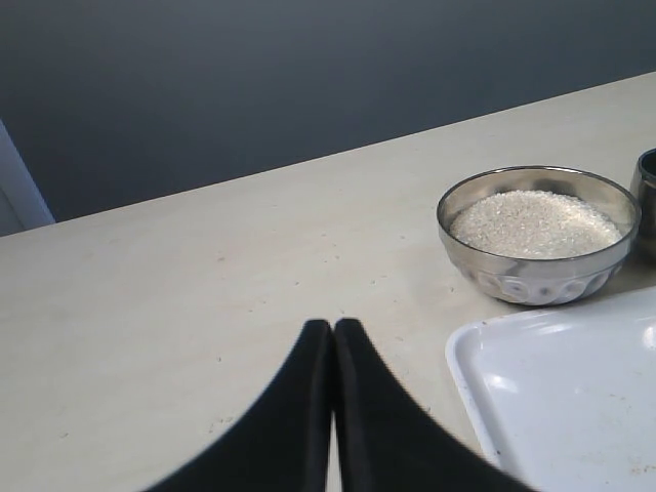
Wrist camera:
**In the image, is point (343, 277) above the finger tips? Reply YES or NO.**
YES

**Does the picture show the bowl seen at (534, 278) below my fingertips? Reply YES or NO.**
NO

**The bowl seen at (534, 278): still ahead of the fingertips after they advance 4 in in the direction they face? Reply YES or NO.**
YES

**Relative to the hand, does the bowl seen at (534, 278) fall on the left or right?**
right

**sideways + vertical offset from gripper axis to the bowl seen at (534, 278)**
right 5.7 in, then down 3.5 in

